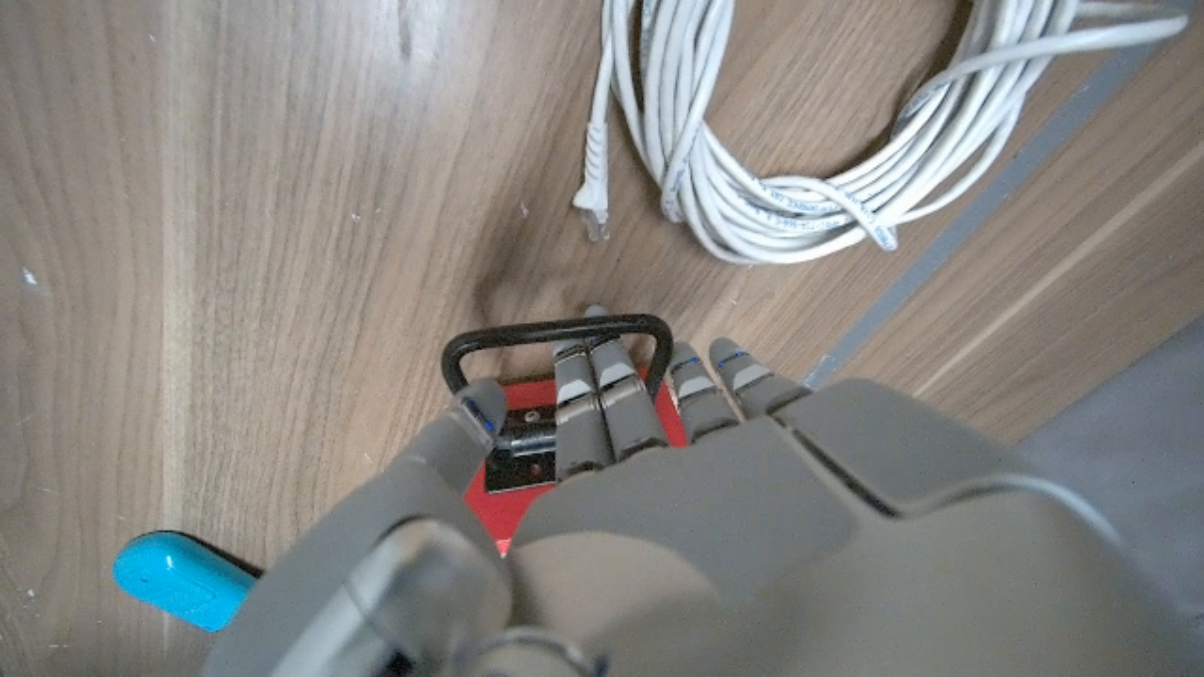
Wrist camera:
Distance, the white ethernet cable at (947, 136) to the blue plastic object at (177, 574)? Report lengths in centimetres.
47.8 centimeters
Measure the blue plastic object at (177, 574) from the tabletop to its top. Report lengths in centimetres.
2.5 centimeters
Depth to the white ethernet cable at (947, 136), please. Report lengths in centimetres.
17.1 centimeters
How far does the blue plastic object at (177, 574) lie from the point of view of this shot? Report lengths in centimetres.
27.2 centimeters
